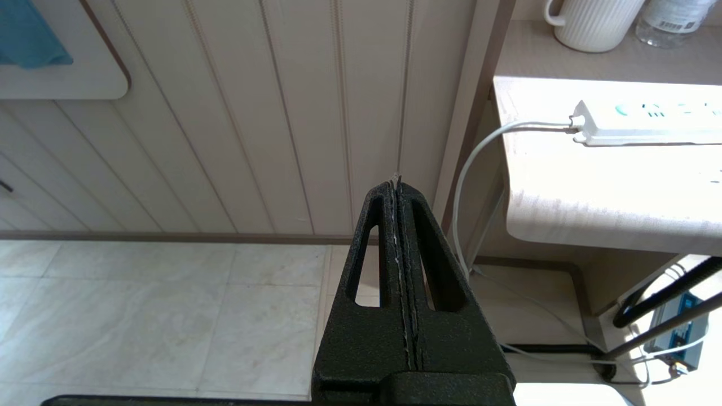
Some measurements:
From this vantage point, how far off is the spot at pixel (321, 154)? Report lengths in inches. 34.4
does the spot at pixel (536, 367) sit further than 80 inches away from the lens No.
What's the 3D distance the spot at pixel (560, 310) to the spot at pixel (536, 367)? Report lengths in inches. 7.3
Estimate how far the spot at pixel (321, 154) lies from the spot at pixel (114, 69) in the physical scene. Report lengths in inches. 17.3
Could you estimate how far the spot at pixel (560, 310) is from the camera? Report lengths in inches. 40.5
